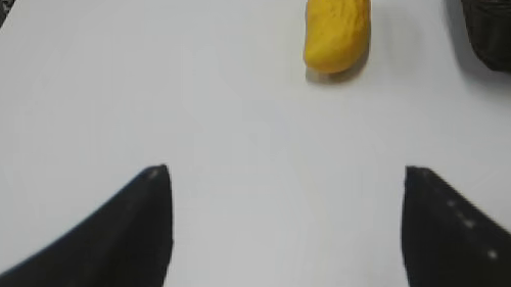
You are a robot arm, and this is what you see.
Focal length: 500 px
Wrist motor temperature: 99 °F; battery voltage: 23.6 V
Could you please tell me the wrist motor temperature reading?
It's 99 °F.

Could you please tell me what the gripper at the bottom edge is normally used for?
Grasping and holding objects.

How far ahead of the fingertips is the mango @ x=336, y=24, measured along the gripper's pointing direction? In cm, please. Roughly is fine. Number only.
33

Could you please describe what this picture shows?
A rounded yellow object and part of a dark object lie near the top of a plain white surface, with two blurry dark gripper fingers at the bottom.

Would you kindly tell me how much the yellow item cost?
Sorry, I can't tell its price from a photo.

